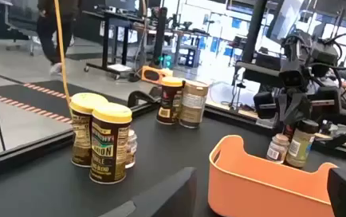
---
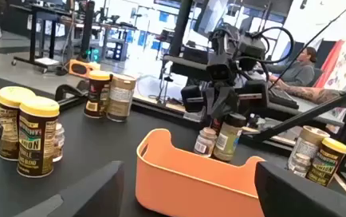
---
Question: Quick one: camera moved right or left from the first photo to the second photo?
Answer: right

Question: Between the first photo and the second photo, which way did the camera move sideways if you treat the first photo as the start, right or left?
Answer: right

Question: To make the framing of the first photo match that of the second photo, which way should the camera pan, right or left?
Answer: right

